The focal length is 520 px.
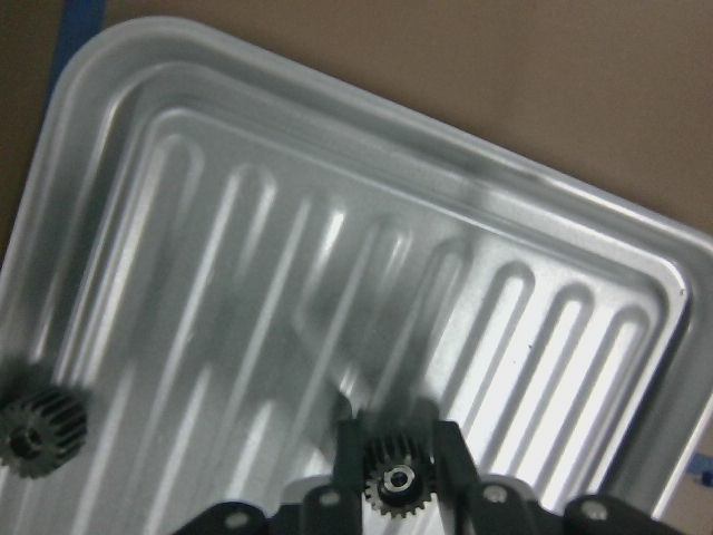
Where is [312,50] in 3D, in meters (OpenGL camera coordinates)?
(-0.012, 0.058, -0.139)

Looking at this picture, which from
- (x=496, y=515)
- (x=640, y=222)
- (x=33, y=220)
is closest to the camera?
(x=496, y=515)

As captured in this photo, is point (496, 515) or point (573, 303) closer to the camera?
point (496, 515)

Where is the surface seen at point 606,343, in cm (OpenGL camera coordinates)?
(7.7, -2.4, -16.0)

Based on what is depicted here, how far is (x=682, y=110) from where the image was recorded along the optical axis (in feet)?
0.50

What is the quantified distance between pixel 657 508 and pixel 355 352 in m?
0.11

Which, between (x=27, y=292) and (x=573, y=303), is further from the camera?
(x=573, y=303)

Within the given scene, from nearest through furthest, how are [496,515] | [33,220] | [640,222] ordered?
[496,515], [33,220], [640,222]

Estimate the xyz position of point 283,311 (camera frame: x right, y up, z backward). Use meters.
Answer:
(-0.022, -0.013, -0.149)

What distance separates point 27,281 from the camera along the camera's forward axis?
0.437ft

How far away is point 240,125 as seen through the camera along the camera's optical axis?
13.9 cm

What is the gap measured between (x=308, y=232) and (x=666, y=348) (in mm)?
118

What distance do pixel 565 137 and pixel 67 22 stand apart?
0.14 metres

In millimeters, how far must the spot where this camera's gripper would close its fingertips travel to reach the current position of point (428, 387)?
23

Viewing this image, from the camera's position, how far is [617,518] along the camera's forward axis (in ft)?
0.33

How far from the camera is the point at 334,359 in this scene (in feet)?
0.50

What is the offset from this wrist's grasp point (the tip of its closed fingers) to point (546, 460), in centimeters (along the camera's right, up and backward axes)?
(4.8, -0.4, -0.5)

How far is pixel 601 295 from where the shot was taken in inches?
6.20

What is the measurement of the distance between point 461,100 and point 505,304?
6.0 centimetres

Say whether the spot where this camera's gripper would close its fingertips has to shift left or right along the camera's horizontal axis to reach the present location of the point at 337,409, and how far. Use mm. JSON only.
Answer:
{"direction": "left", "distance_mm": 18}

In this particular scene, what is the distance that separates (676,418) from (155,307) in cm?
16.3

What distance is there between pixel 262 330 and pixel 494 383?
0.237 feet

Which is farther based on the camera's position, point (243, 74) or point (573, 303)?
point (573, 303)

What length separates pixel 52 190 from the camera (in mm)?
130

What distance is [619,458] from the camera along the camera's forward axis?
0.17 metres

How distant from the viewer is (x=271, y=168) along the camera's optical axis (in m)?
0.14
